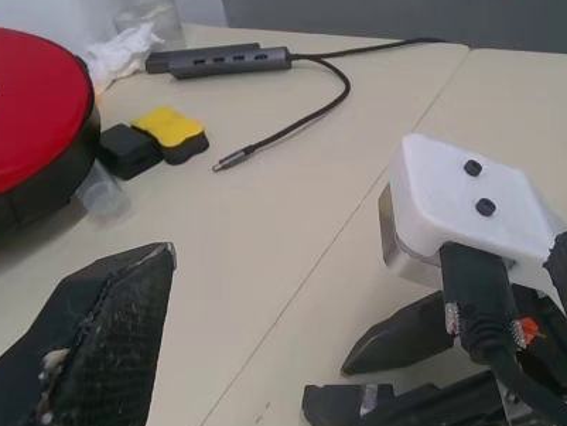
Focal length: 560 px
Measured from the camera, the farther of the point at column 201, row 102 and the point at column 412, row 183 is the point at column 201, row 102.
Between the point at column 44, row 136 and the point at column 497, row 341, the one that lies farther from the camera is the point at column 44, row 136.
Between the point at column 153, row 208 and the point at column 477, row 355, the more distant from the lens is the point at column 153, row 208.
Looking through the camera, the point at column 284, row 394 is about 26.0 cm away.
